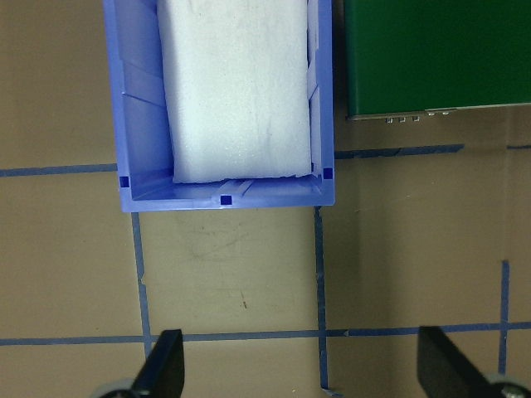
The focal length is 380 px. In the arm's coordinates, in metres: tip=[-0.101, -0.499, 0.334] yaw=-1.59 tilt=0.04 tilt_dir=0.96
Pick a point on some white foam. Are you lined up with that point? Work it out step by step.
White foam: pixel (235, 61)
Going straight down, the gripper lands at: (287, 220)
Offset right in the image ~ -0.057 m
Offset up in the image ~ 0.191 m
Image right, in the arm's axes = (cos(yaw), sin(yaw)) = (cos(-1.59), sin(-1.59)) = (-0.019, -1.000)
Image up, in the arm's axes = (-sin(yaw), cos(yaw)) = (1.000, -0.019)
Move = offset right * image right + offset up * image up = -0.057 * (-0.019, -1.000) + 0.191 * (1.000, -0.019) = (0.192, 0.053) m
Target = tip + move = (-0.101, -0.499) + (0.192, 0.053) = (0.091, -0.446) m
Distance to move = sqrt(0.192**2 + 0.053**2) = 0.199 m
Lined up (within 0.02 m)? 0.199 >= 0.02, so no
